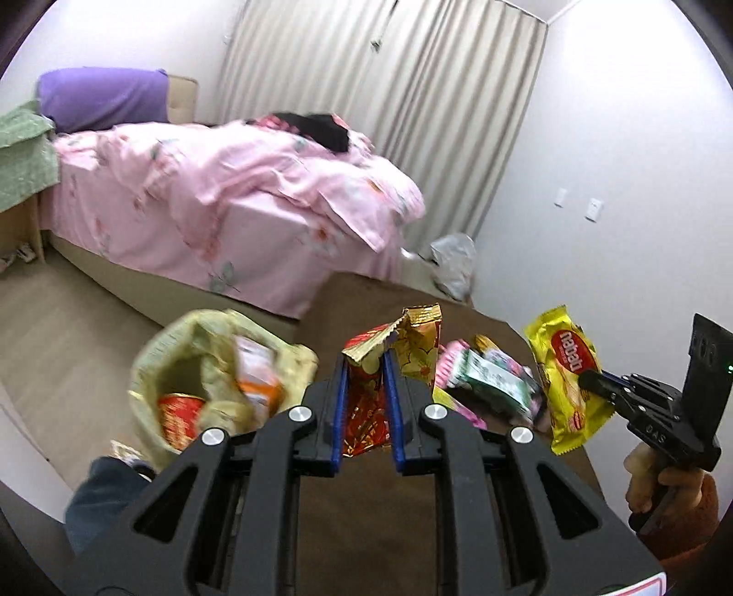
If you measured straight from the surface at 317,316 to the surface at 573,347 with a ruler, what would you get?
368 mm

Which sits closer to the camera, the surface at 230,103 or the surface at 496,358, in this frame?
The surface at 496,358

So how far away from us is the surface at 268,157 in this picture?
631 mm

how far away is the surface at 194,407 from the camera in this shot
289 mm

